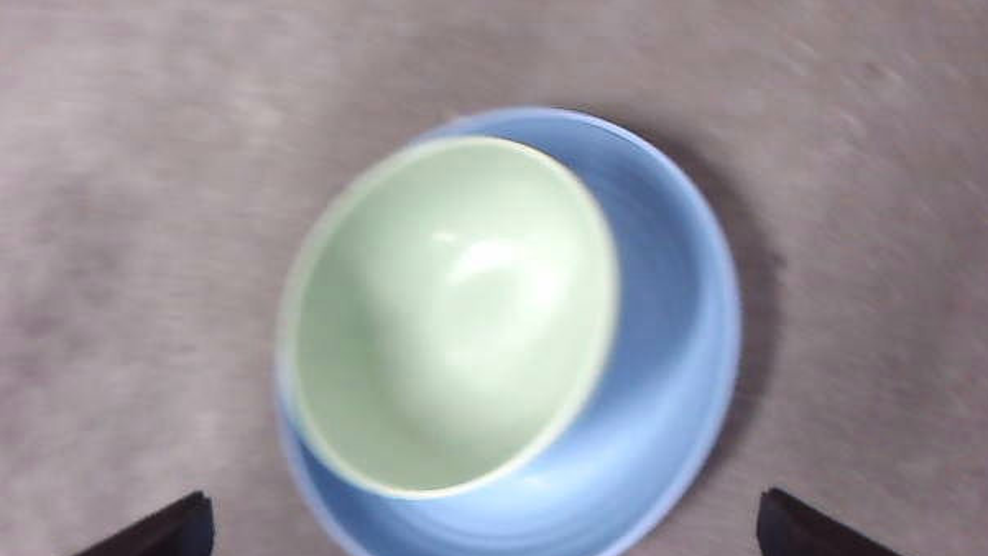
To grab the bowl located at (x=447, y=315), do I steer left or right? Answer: left
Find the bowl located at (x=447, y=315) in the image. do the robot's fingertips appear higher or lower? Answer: lower
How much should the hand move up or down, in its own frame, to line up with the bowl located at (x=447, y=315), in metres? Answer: 0.039 down
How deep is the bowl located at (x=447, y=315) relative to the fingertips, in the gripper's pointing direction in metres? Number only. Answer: 0.209
